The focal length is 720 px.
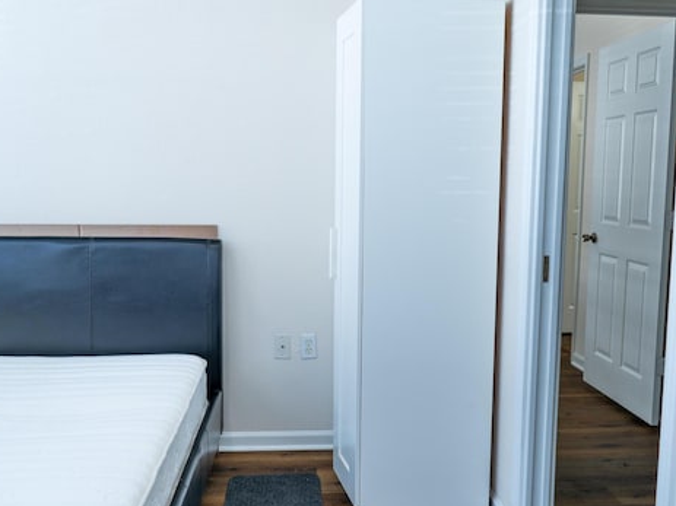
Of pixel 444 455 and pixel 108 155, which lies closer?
pixel 444 455

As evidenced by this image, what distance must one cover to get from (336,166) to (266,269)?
1.91 feet

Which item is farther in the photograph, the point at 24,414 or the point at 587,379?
the point at 587,379

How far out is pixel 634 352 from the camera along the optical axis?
363 centimetres

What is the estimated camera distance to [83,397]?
2.30 m

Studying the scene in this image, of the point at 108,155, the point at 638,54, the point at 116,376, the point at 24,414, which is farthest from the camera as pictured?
the point at 638,54

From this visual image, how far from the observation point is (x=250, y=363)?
10.2 ft

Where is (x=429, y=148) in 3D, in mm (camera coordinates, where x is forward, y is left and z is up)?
(2406, -306, 349)

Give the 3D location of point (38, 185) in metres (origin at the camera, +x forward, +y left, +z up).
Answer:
(3.01, 1.23, 0.28)

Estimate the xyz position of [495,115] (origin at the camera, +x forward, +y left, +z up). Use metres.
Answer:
(2.41, -0.53, 0.46)

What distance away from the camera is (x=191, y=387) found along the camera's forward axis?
250 centimetres

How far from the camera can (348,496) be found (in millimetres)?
2685

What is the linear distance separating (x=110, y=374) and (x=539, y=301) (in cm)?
149

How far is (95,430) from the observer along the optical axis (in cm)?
198

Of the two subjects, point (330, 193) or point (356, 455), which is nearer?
point (356, 455)

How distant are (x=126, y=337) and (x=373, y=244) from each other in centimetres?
117

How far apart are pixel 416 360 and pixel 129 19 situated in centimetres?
179

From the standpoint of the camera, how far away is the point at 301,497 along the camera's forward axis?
268 cm

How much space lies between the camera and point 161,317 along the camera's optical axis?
2948 mm

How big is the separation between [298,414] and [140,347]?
73 cm

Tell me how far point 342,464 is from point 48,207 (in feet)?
5.22

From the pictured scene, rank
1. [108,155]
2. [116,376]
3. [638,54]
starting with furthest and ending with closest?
[638,54], [108,155], [116,376]

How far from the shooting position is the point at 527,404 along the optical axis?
2263mm
